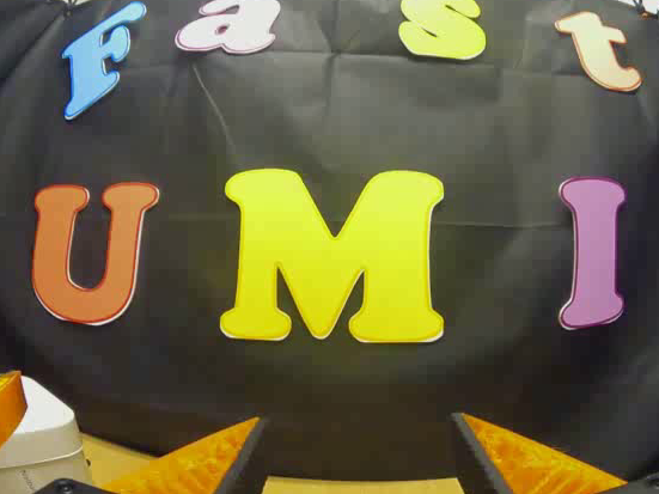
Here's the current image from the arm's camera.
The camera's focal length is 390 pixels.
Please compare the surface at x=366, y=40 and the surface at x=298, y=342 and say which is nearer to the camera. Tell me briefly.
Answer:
The surface at x=298, y=342, it seems.
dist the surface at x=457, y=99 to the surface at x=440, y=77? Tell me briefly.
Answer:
2.7 inches
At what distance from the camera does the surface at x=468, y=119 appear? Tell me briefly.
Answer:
About 25.3 inches from the camera.
